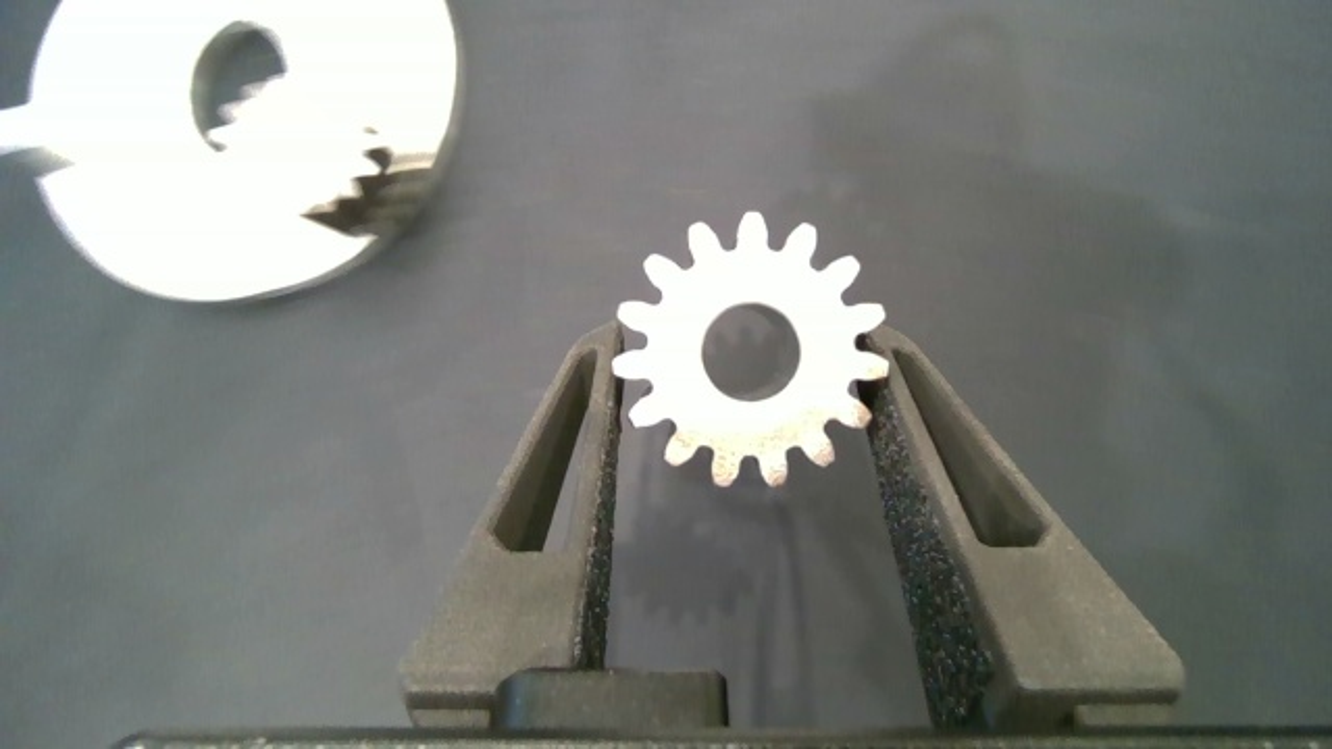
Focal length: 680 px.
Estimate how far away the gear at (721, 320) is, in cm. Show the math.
Actual size: about 3.6 cm
Edges: (657, 256), (825, 423)
Size in the image = sqrt((825 - 657)^2 + (423 - 256)^2) = 237 px
Distance = focal length * actual size / size in the image = 680 * 3.6 / 237 = 10.3 cm
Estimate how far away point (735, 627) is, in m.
0.19
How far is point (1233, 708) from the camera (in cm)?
17.4
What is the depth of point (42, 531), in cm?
22.5
